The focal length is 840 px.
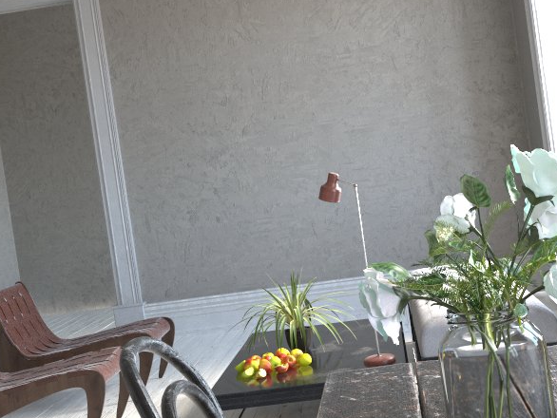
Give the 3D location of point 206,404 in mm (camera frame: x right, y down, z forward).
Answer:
(-125, 341, 1483)

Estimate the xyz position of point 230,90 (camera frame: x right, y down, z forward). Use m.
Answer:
(-0.37, -0.92, 6.55)

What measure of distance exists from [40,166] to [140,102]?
298 cm

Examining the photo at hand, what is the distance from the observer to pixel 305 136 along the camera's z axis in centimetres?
651

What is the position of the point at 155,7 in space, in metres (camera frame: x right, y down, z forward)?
(-0.96, -1.58, 6.59)

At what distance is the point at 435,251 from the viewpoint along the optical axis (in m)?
1.06

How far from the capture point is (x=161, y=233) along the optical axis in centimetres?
668

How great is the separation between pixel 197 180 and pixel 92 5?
5.22ft

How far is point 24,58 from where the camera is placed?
361 inches

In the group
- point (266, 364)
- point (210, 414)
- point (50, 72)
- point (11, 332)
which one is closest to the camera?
point (210, 414)

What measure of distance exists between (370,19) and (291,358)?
346 cm

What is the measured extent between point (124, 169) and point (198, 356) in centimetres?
172

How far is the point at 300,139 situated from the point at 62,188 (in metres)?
3.68

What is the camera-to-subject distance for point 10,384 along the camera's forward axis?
4.23 m

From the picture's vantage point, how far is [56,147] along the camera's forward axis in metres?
9.17

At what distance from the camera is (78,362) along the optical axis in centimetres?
430

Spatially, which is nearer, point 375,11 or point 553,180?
point 553,180

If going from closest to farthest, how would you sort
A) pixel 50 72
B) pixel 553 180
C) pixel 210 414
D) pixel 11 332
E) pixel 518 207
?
pixel 553 180 < pixel 210 414 < pixel 11 332 < pixel 518 207 < pixel 50 72

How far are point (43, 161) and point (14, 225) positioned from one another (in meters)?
0.77

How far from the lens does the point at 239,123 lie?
6.56 meters

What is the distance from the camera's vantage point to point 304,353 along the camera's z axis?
3754mm

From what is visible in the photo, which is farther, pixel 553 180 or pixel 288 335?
pixel 288 335

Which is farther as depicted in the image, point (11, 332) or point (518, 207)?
point (518, 207)
